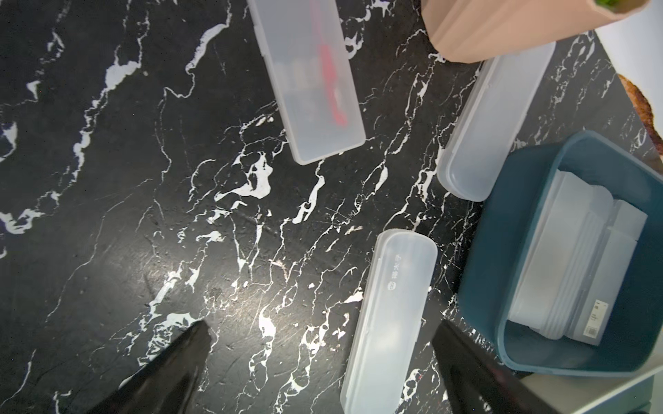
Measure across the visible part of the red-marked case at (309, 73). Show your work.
Real size ≈ 6.9 cm
Edges: (271, 83), (349, 64)
Size in the image = √((349 − 271)² + (83 − 64)²) = 80 px
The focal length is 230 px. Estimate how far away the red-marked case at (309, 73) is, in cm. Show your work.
Distance = focal length × real size ÷ size in the image = 230 × 6.9 ÷ 80 = 19.8 cm
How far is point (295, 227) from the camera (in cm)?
22.9
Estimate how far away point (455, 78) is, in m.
0.26
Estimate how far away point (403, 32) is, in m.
0.23
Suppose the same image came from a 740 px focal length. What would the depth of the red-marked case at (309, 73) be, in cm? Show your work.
Distance = focal length × real size ÷ size in the image = 740 × 6.9 ÷ 80 = 63.8 cm
